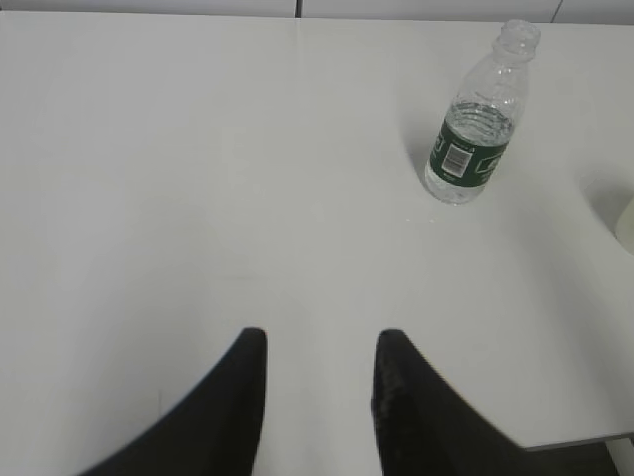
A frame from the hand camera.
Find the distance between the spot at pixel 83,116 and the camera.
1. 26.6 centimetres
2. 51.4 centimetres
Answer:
2
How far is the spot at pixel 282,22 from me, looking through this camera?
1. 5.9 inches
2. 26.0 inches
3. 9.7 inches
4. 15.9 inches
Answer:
2
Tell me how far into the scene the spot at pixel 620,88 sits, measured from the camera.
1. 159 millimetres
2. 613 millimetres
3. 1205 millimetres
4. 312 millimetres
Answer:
2
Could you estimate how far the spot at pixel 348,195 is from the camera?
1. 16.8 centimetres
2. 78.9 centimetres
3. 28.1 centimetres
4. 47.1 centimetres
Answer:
4
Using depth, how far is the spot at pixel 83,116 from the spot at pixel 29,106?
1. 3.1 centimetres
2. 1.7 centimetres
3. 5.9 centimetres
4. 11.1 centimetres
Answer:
3
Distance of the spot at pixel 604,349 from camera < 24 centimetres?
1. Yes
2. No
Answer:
2
